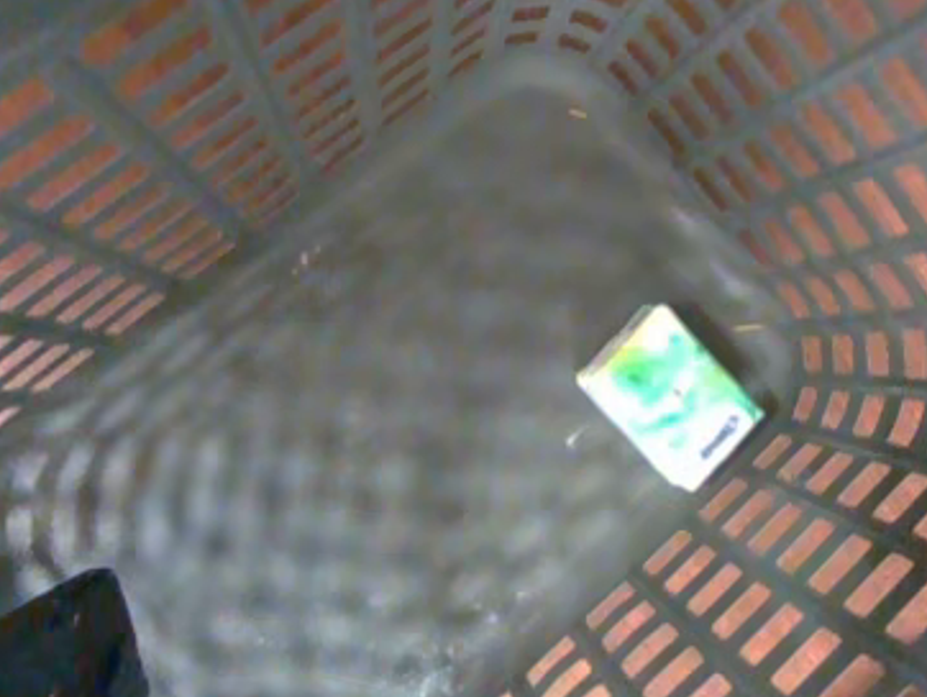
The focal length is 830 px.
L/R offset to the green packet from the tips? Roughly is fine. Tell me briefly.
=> For the green packet: 48 millimeters to the right.
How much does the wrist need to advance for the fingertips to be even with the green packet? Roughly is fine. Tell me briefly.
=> 257 millimeters along the approach axis.
